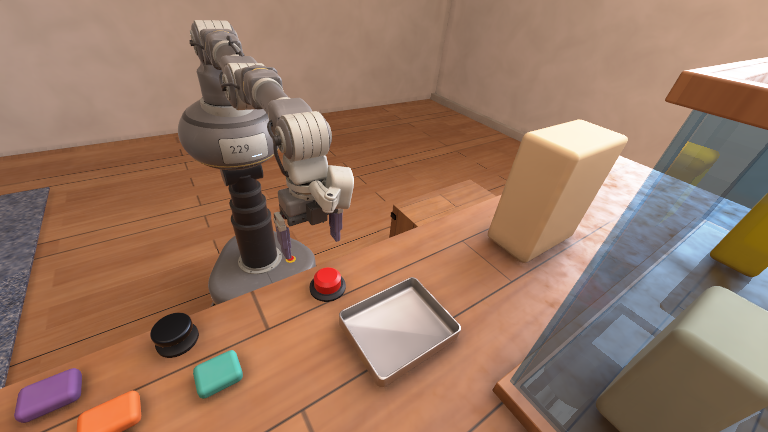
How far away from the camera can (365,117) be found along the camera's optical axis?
12.714 ft

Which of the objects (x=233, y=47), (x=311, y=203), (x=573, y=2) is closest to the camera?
(x=311, y=203)

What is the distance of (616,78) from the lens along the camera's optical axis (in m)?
2.825

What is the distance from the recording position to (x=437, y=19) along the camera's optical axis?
405.4cm

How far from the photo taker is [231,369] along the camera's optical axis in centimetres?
43.2

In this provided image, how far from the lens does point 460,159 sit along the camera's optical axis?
3.170 meters

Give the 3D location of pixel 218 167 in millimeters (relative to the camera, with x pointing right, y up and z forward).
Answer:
(-559, 164, 1068)

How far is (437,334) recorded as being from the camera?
20.60 inches

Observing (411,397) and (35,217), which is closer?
(411,397)

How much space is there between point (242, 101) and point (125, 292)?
1515 mm

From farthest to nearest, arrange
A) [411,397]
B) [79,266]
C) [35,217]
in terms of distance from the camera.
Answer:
[35,217] → [79,266] → [411,397]

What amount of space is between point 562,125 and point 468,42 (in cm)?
397.4

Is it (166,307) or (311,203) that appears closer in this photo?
(311,203)

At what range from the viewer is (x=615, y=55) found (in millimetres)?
2784

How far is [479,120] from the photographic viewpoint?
4.063m

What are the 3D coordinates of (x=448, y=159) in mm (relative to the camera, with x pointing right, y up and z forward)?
(642, 563, 3147)

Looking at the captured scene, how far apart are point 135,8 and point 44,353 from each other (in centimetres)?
254.3

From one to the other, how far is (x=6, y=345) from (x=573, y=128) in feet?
7.290

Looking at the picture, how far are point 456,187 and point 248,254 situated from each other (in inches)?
47.45

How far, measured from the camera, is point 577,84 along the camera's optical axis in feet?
10.165

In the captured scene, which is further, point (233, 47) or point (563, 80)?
point (563, 80)

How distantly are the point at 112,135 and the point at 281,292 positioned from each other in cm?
330.8

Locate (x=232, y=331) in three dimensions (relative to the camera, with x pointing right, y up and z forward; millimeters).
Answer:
(-240, -183, 500)
